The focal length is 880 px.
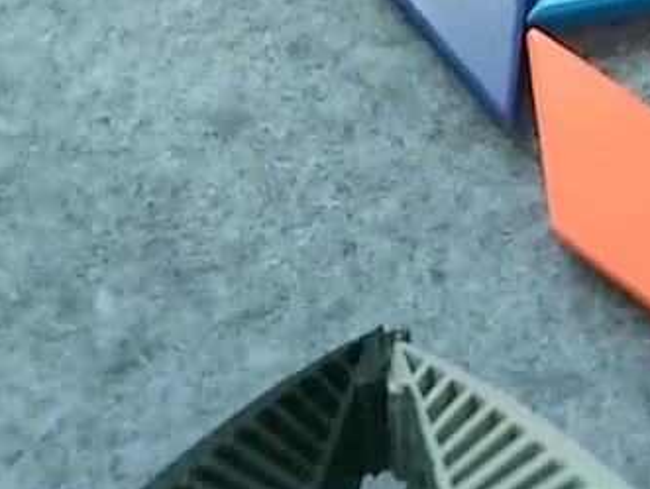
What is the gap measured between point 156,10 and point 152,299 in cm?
5.6

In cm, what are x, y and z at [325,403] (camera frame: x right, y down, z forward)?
(0.0, 2.0, 11.5)

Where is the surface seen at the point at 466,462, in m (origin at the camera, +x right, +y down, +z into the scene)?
(0.016, 0.024, 0.098)

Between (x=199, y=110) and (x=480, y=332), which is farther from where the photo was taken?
(x=199, y=110)

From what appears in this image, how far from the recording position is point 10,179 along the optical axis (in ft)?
0.59

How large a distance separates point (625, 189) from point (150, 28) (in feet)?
0.32

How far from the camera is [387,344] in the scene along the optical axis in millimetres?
129

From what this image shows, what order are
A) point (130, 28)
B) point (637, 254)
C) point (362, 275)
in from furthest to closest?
point (130, 28)
point (362, 275)
point (637, 254)

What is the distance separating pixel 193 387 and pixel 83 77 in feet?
0.21

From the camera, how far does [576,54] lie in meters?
0.15

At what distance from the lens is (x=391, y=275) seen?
0.501 ft

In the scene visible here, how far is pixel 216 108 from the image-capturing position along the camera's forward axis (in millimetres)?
168

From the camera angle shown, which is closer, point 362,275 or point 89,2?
point 362,275

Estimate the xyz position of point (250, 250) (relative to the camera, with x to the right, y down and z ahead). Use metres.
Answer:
(-0.013, 0.001, 0.162)

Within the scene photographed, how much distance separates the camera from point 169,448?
0.16 meters

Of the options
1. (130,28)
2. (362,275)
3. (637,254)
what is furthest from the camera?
(130,28)

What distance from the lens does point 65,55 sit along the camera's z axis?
0.18 meters

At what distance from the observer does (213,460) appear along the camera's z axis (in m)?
0.10

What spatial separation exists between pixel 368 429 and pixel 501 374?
3.4 cm

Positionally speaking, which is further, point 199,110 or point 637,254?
point 199,110

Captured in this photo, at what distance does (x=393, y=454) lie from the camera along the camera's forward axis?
119mm

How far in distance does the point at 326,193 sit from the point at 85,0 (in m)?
0.07
